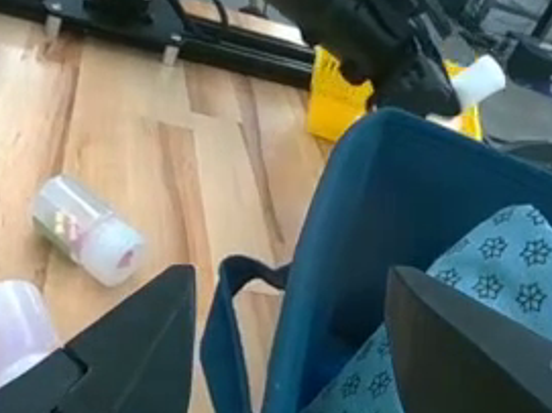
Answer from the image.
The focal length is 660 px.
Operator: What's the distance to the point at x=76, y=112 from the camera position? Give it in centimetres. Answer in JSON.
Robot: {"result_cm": 47.3}
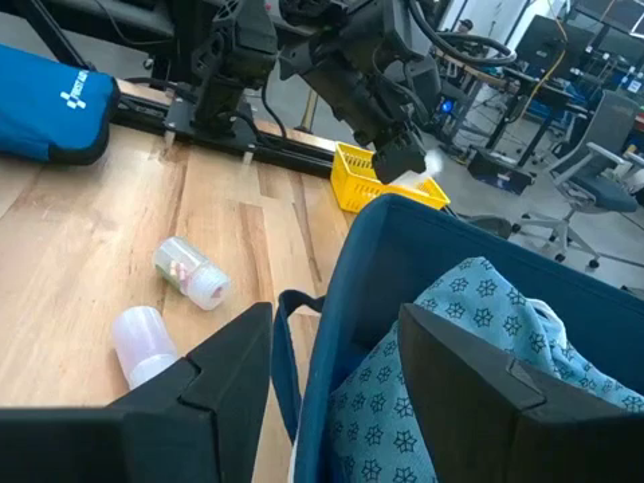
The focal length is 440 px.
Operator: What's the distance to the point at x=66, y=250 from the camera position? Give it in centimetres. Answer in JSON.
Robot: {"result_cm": 33.8}
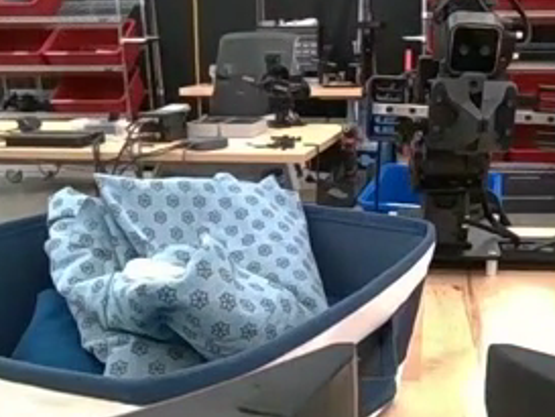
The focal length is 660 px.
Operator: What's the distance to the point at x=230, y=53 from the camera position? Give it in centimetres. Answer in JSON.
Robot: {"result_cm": 289.2}
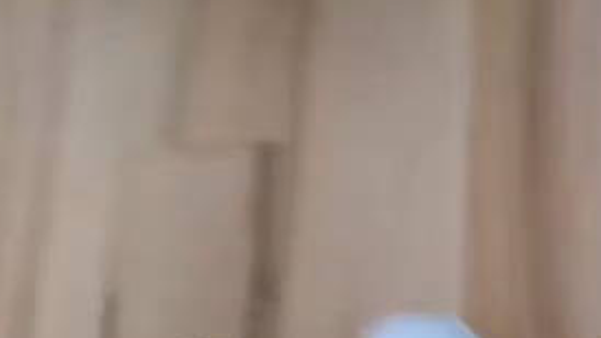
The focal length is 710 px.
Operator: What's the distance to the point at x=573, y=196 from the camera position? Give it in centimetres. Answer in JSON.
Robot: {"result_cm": 16.7}
